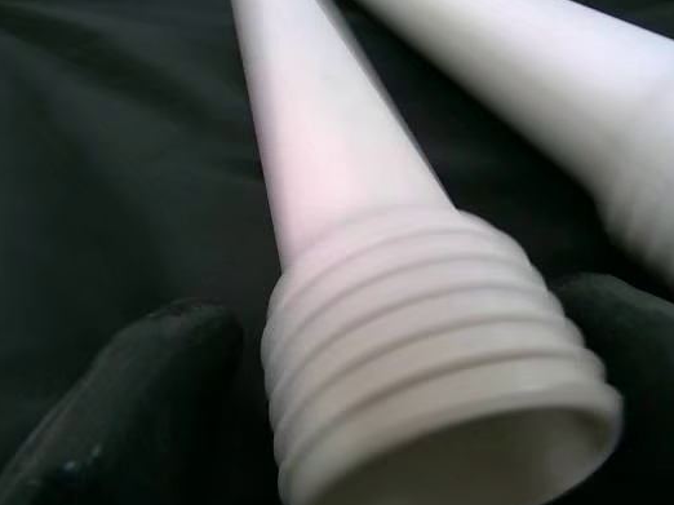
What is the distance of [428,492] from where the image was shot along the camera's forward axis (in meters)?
0.073

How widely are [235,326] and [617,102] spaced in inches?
3.24

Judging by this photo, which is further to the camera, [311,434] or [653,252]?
[653,252]

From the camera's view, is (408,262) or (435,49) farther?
(435,49)

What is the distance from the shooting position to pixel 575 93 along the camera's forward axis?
0.350 feet

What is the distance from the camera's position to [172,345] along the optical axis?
0.240 feet

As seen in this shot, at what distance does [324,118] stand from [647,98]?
0.062 metres

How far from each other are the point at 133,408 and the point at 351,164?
2.32 inches

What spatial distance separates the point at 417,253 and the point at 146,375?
0.039 meters

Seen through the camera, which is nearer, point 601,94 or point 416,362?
point 416,362

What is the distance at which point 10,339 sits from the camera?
112mm

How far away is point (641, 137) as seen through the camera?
3.57 inches

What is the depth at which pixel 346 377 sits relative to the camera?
0.061m

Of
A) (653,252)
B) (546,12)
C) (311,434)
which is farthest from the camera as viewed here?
(546,12)

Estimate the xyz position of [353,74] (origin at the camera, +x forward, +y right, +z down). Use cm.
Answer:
(13.1, 0.4, -4.5)

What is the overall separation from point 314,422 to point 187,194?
3.60 inches

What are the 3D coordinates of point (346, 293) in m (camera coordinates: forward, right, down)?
(0.068, 0.001, 0.005)

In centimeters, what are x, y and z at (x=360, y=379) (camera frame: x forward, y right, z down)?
(6.0, 0.3, 1.5)

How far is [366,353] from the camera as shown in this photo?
2.42 inches

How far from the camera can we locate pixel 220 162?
0.482ft

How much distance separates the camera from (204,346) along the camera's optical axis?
0.079 m

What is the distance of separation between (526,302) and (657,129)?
0.046 meters

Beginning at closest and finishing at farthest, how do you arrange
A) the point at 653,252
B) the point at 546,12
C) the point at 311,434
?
the point at 311,434 → the point at 653,252 → the point at 546,12
